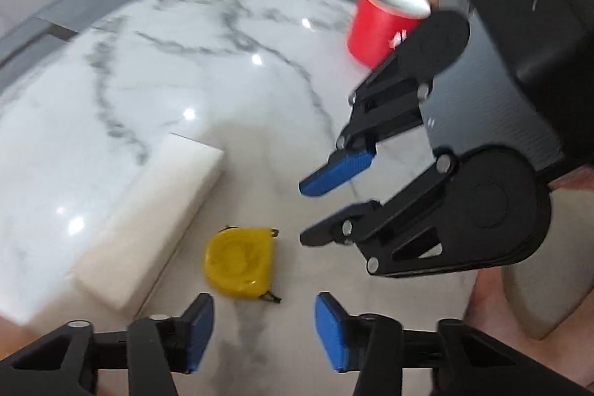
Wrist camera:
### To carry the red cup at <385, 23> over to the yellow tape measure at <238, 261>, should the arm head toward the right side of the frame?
No.

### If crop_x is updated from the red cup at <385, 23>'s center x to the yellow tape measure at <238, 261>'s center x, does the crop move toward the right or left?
Left.

